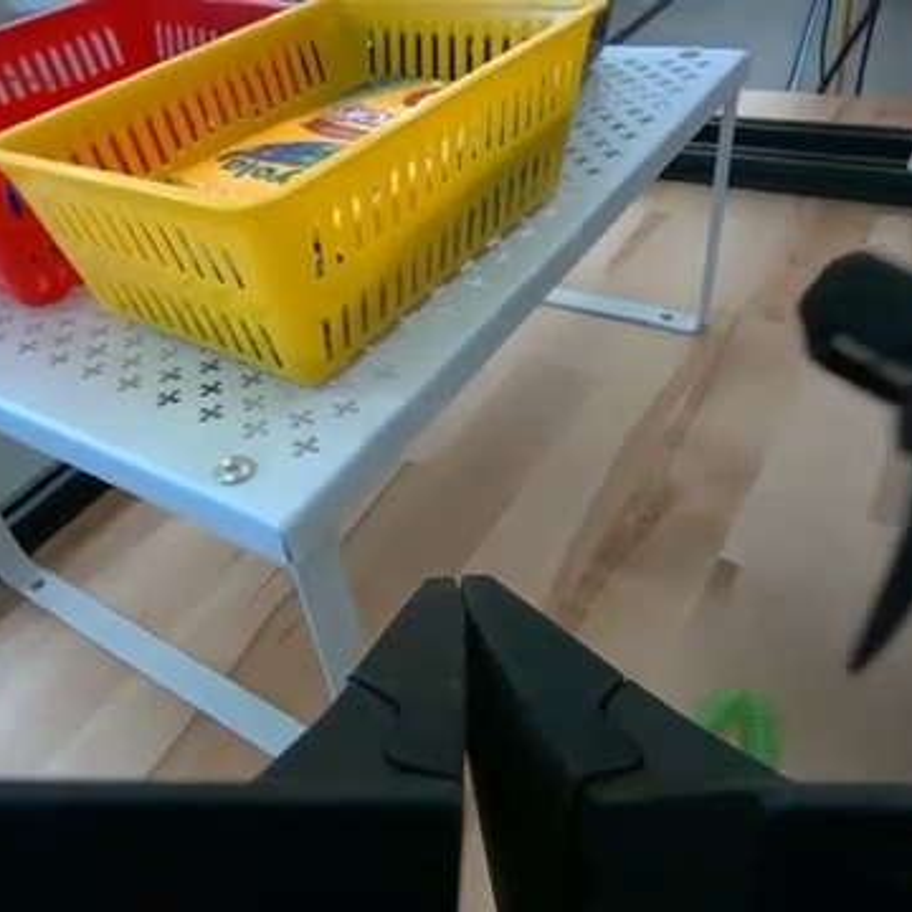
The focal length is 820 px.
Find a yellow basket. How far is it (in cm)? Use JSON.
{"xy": [274, 277], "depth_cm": 18.2}
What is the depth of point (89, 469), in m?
0.214
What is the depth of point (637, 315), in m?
0.451
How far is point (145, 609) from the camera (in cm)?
34.8
